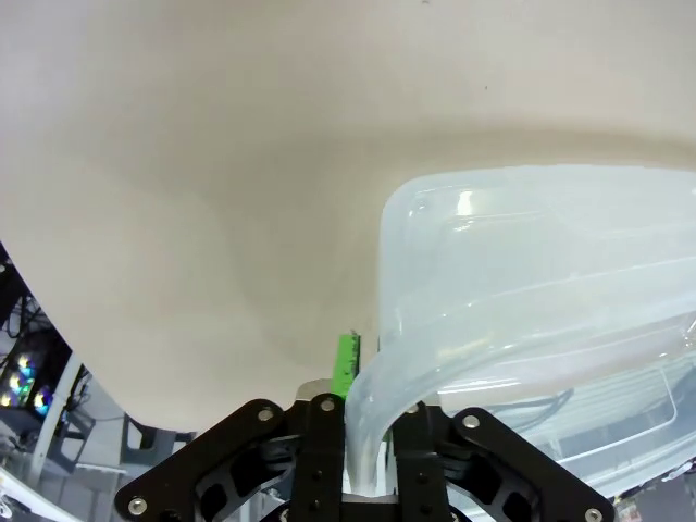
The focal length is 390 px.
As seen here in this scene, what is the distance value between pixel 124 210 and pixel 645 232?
26.5 cm

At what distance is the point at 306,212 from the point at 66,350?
5.893ft

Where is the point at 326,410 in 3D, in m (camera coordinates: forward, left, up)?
(0.107, 0.006, -0.041)

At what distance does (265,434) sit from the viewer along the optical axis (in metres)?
0.097

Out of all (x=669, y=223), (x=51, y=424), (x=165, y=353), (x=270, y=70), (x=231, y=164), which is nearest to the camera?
(x=270, y=70)

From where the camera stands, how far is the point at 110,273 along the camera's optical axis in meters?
0.180

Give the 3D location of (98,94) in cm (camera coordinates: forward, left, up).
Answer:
(12.3, 9.9, 6.8)

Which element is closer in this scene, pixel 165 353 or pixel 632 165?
pixel 632 165

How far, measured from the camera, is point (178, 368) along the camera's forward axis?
0.759ft

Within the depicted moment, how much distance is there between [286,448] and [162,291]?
0.413 feet

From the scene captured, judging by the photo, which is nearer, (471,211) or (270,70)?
(270,70)

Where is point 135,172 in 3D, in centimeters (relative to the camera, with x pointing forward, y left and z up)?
(14.7, 9.0, 4.0)

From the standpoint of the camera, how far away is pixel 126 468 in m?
1.511

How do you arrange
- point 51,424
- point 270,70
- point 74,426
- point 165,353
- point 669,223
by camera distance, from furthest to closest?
point 74,426 > point 51,424 > point 165,353 > point 669,223 > point 270,70

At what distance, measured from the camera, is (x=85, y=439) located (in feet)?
6.798

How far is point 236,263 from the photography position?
0.181 m

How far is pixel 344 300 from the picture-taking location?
7.85 inches

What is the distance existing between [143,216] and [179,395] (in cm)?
14.8

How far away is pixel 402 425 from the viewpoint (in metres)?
0.100

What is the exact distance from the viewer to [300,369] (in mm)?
235

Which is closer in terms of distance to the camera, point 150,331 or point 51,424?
point 150,331

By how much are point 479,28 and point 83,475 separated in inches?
122.46

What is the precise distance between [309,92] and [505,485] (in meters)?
0.140
